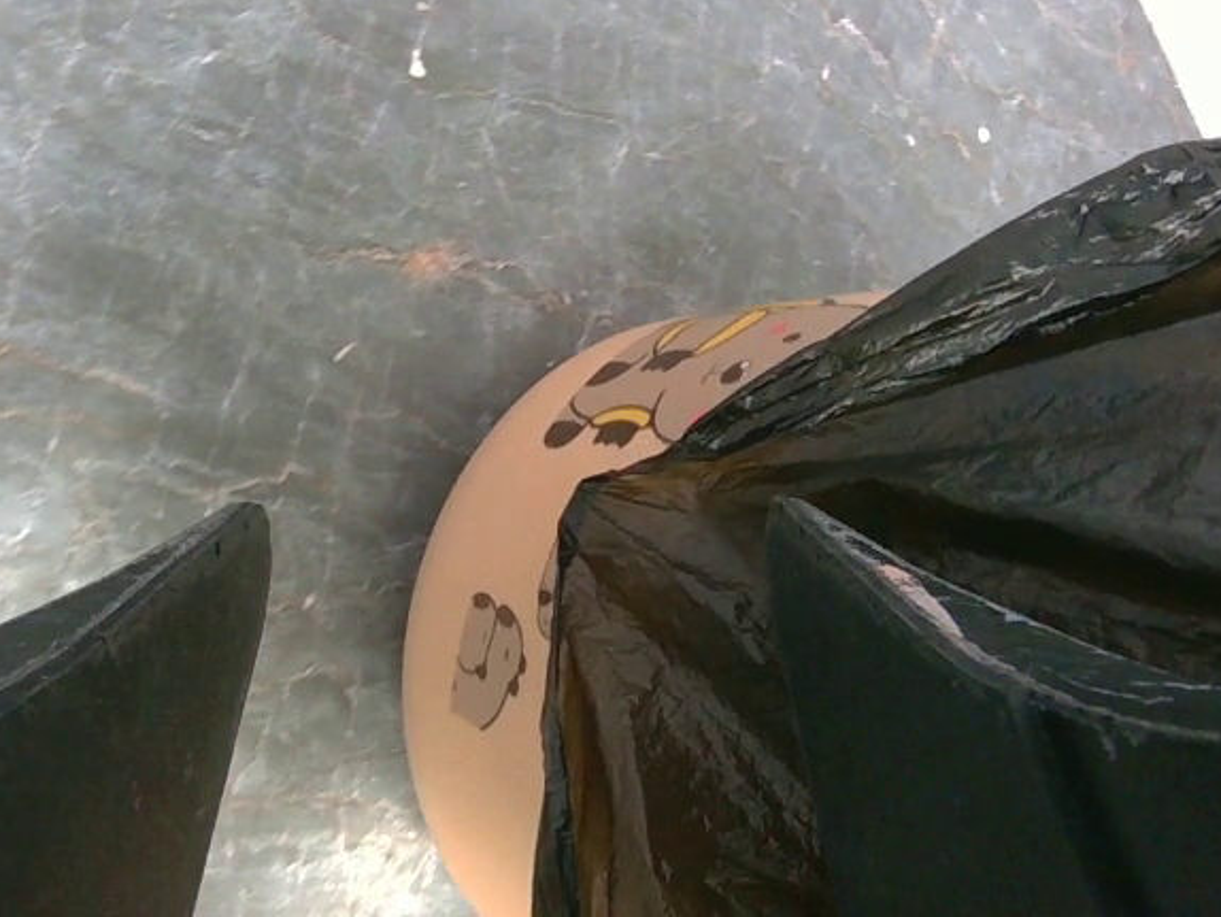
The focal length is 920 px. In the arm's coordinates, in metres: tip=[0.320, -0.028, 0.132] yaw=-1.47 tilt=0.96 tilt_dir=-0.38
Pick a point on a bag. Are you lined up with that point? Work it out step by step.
Bag: pixel (1102, 426)
Spot straight below the gripper: (270, 454)
Offset right in the picture: about 0.077 m
Offset up in the picture: about 0.015 m
Picture right, in the arm's axes = (cos(yaw), sin(yaw)) = (cos(-1.47), sin(-1.47)) = (0.101, -0.995)
Picture up, in the arm's axes = (-sin(yaw), cos(yaw)) = (0.995, 0.101)
Move = offset right * picture right + offset up * picture up = 0.077 * (0.101, -0.995) + 0.015 * (0.995, 0.101) = (0.023, -0.075) m
New position = tip + move = (0.320, -0.028) + (0.023, -0.075) = (0.343, -0.103) m
Distance to move = sqrt(0.023^2 + (-0.075)^2) = 0.078 m
Lined up (within 0.02 m)? 0.078 >= 0.02, so no
